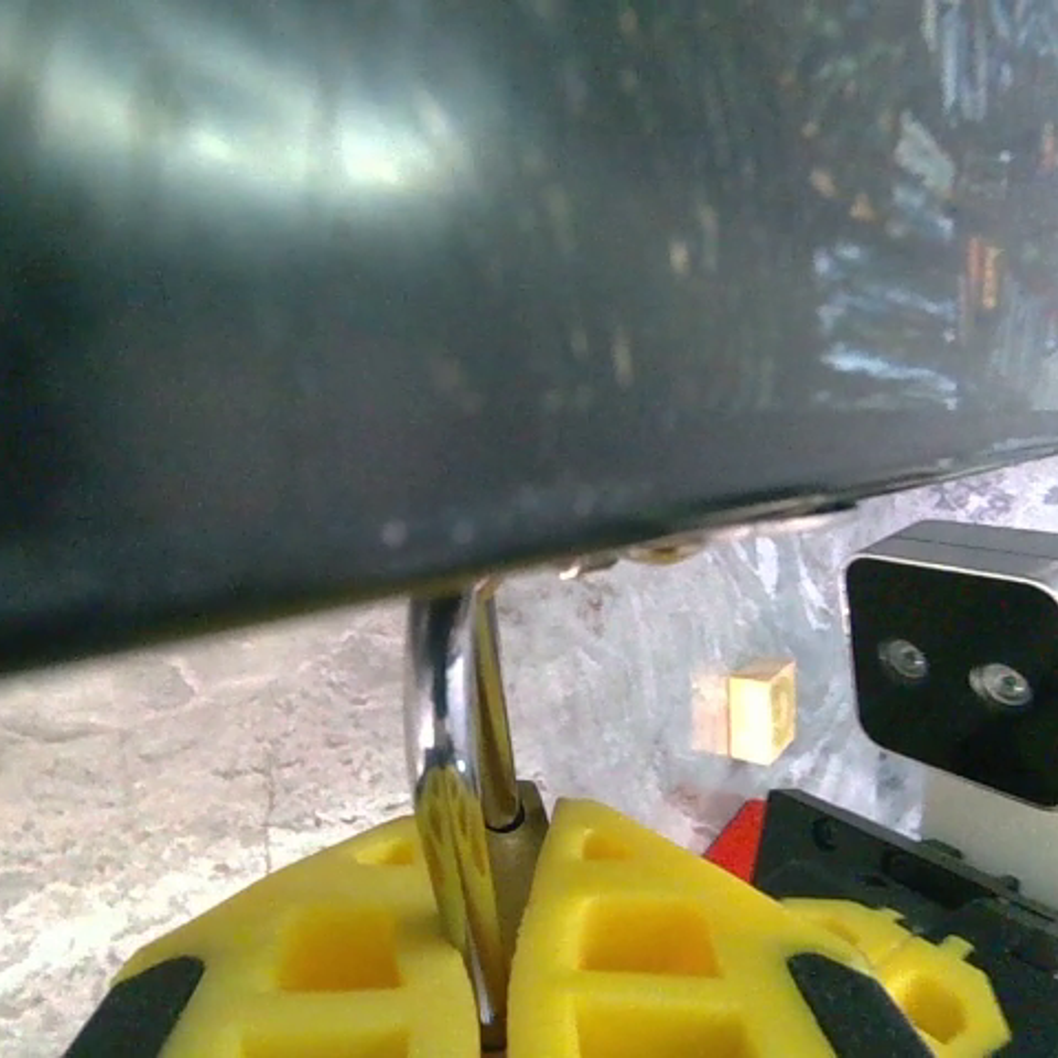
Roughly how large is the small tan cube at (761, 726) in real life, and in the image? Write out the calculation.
True span ≈ 3.5 cm
Edges: (761, 662), (761, 763)
Span in the image = 763 - 662 = 101 px
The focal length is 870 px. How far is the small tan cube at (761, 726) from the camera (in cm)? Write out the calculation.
Distance from the camera = focal length * true span / span in the image = 870 * 3.5 / 101 = 30.1 cm
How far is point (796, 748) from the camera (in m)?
0.37
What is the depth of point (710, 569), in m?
0.28
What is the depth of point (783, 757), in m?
0.36
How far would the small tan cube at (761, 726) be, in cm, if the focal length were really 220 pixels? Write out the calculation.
Distance from the camera = focal length * true span / span in the image = 220 * 3.5 / 101 = 7.6 cm
